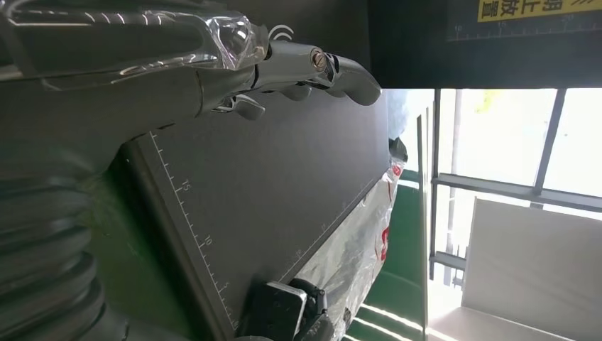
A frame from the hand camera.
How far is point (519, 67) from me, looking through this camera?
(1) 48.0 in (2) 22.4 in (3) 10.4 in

3

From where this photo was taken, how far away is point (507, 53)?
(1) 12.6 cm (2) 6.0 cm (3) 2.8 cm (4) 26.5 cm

4

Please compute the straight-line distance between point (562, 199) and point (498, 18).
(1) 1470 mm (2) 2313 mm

2

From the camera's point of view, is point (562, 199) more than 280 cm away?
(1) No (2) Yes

1

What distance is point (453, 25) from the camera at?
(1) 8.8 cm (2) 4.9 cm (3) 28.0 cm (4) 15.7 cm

3

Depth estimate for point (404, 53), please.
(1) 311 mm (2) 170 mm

1

